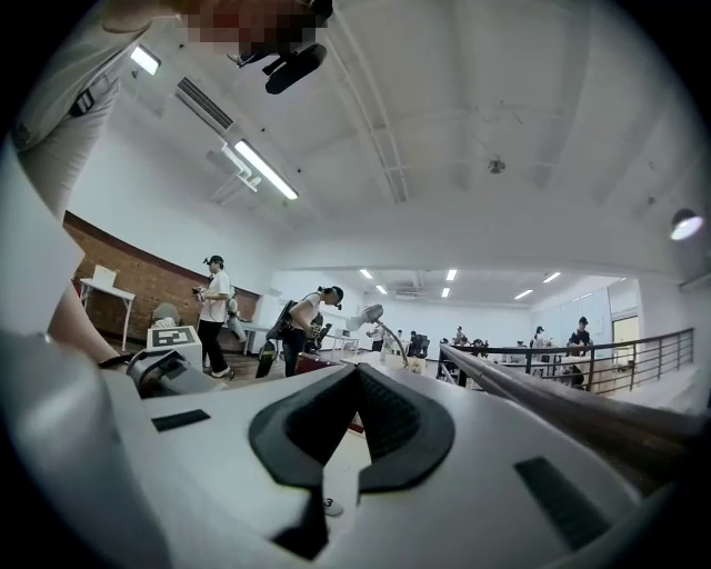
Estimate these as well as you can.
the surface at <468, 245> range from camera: 2.25 m
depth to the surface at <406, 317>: 6.10 m
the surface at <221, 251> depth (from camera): 2.67 m
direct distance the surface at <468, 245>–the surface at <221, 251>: 4.33 m
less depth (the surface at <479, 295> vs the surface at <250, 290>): the surface at <250, 290>
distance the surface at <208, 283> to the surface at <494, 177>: 5.25 m
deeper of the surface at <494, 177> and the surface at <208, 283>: the surface at <208, 283>
